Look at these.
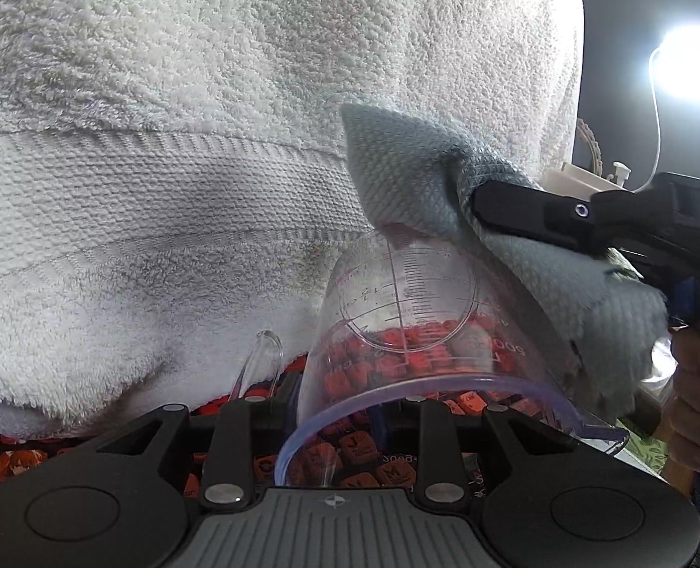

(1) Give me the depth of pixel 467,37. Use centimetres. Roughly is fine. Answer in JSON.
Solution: {"result_cm": 23}
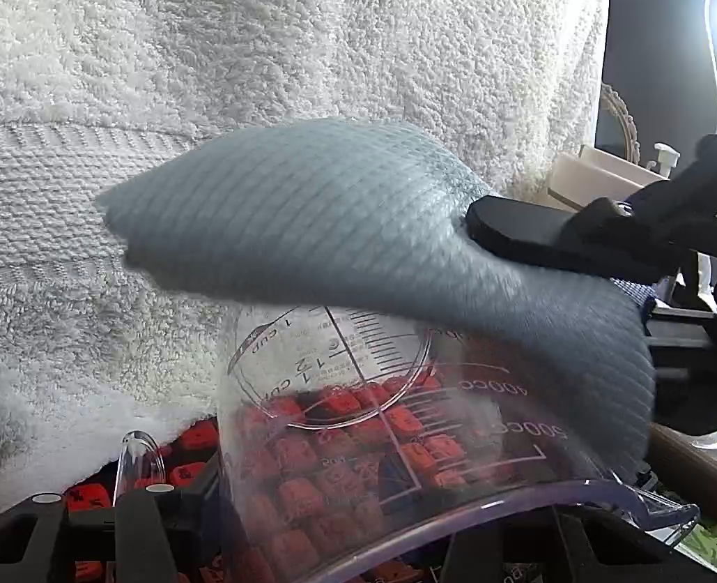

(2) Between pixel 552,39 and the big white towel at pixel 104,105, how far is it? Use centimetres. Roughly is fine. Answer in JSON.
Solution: {"result_cm": 31}
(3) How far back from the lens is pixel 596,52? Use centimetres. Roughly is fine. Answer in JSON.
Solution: {"result_cm": 37}
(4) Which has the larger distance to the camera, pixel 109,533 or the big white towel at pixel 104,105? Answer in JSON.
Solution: {"result": "big white towel at pixel 104,105"}
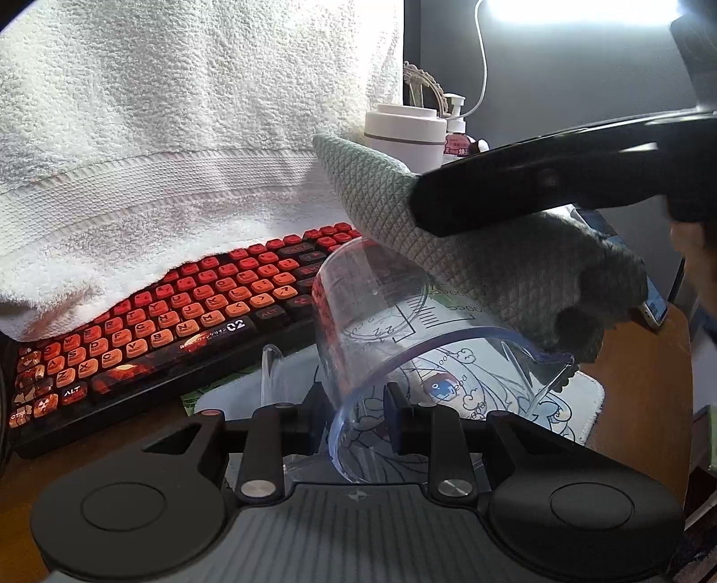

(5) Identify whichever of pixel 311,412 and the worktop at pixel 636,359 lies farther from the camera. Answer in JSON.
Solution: {"result": "worktop at pixel 636,359"}
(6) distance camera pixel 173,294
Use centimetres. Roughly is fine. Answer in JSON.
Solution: {"result_cm": 25}
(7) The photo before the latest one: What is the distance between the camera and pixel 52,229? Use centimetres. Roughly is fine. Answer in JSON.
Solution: {"result_cm": 14}
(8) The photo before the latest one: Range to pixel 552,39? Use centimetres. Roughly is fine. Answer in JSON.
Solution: {"result_cm": 32}
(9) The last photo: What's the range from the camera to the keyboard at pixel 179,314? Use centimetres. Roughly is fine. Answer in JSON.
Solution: {"result_cm": 24}
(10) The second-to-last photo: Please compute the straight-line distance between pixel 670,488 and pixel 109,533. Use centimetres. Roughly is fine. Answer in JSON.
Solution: {"result_cm": 32}
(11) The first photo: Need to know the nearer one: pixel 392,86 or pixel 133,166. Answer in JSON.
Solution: {"result": "pixel 133,166"}
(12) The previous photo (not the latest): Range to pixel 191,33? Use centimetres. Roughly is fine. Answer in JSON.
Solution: {"result_cm": 15}
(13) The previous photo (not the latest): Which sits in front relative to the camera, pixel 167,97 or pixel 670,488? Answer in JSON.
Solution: {"result": "pixel 167,97"}
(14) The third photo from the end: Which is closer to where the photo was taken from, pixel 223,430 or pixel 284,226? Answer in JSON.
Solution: {"result": "pixel 223,430"}
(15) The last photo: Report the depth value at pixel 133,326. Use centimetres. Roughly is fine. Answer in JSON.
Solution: {"result_cm": 21}
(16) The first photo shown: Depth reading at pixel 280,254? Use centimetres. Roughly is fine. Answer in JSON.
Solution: {"result_cm": 21}
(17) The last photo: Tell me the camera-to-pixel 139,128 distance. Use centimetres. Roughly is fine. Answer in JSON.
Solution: {"result_cm": 22}
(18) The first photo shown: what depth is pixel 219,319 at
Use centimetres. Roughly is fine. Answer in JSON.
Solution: {"result_cm": 19}
